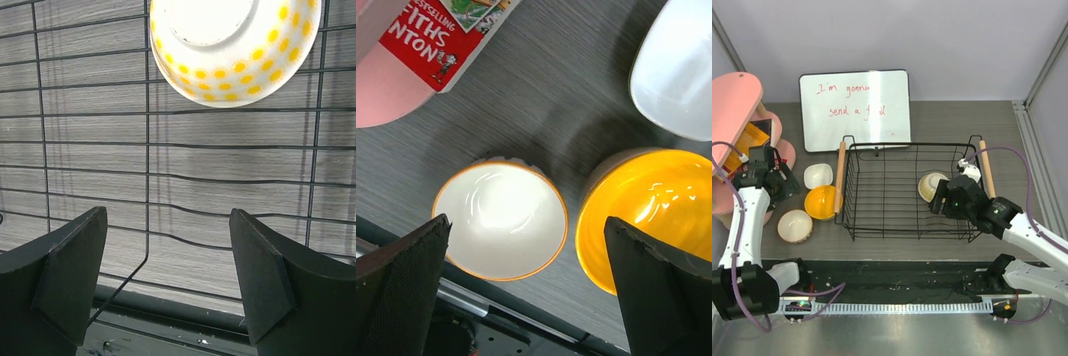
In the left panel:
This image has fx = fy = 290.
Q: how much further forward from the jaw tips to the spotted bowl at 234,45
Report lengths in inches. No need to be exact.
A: 4 in forward.
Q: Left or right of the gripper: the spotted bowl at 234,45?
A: For the spotted bowl at 234,45, it's right.
